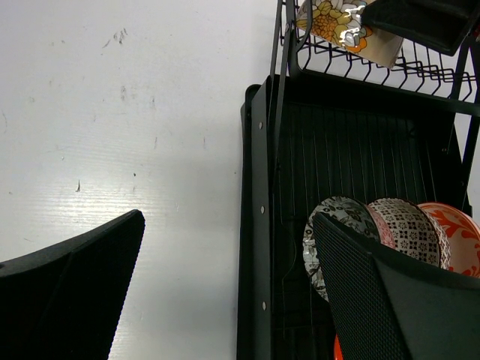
What distance along the pointing axis separates the jaws from the red-on-white bowl seen at 462,232, in inches?
Answer: 4.0 inches
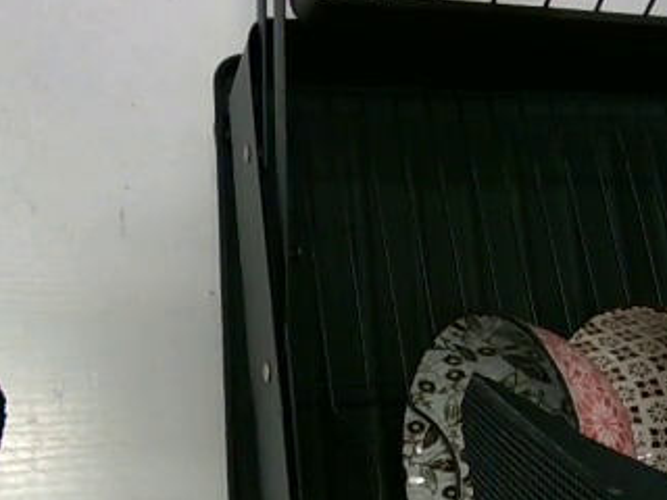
What distance along the pointing axis separates the jaws from the grey-patterned bowl seen at 499,351, in inches?
Answer: 4.8 inches
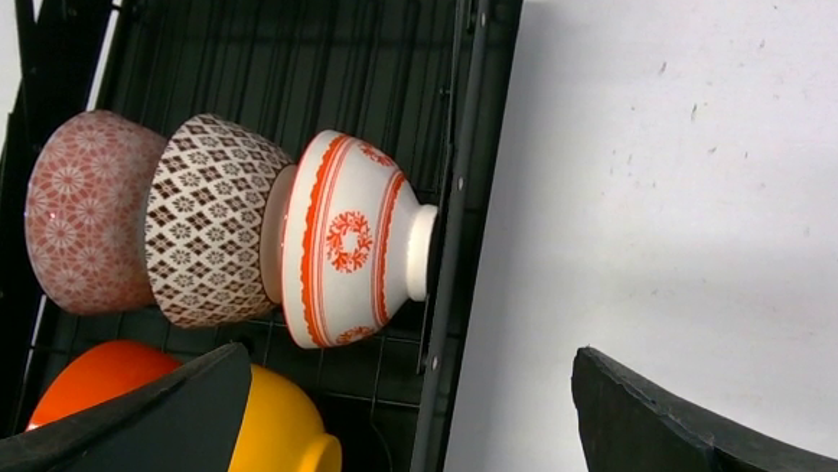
What distance along the pointing axis separates the jaws from the tray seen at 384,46, in inches?
Answer: 11.6 inches
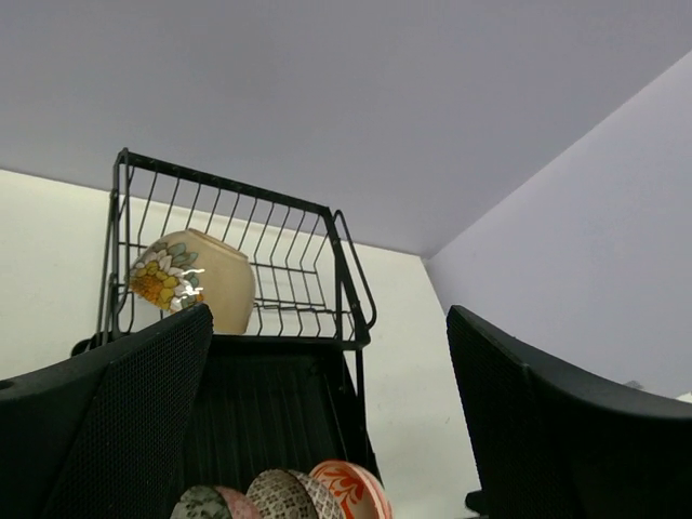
What distance along the pointing axis separates the jaws from the red-on-white bowl seen at 361,481, in inches?
Answer: 0.5 inches
